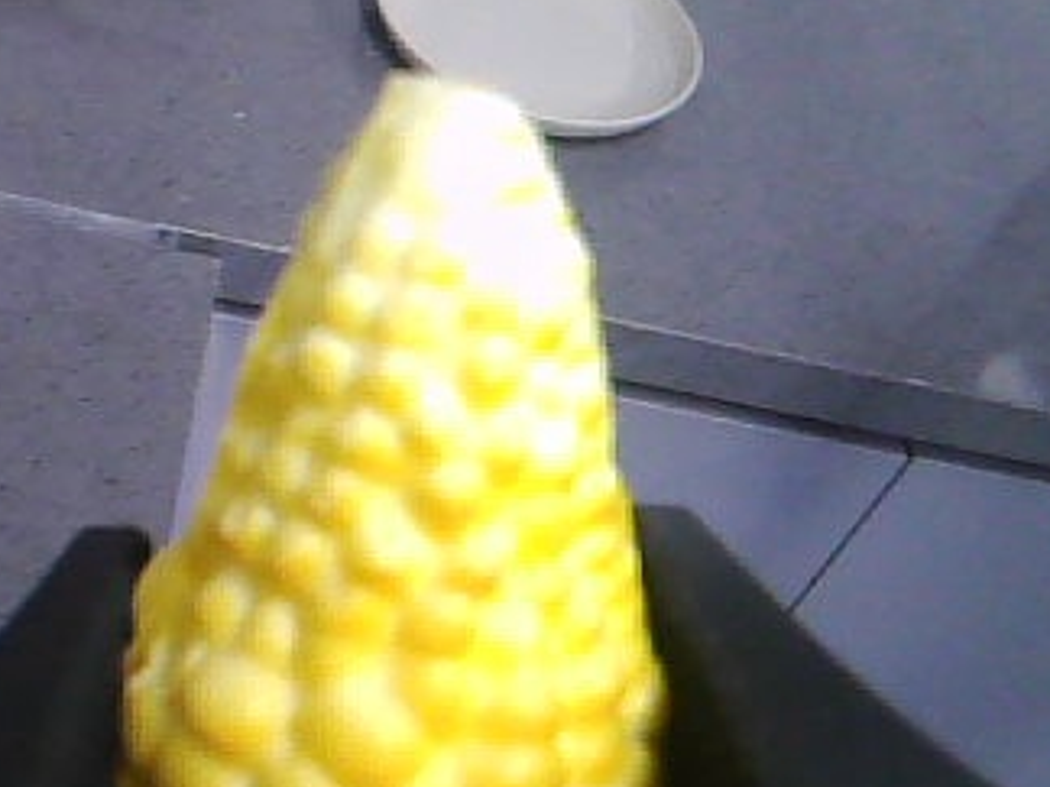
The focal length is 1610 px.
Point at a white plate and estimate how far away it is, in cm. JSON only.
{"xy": [503, 1], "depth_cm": 97.6}
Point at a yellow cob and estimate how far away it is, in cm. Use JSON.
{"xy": [396, 678], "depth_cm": 9.3}
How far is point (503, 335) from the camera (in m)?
0.097
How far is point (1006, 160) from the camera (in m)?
1.004
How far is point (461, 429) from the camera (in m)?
0.095
